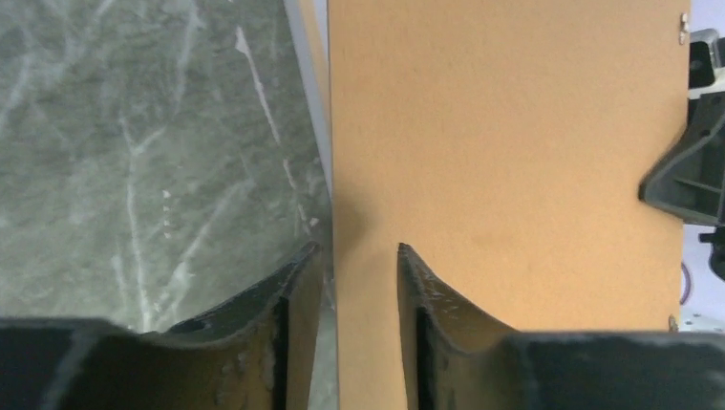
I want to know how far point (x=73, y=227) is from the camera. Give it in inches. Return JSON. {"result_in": 10.6}
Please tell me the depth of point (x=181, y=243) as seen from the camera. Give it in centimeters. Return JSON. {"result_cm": 31.2}
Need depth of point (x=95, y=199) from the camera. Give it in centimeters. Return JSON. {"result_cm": 27.8}
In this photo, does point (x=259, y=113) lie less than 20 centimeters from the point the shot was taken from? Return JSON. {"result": false}
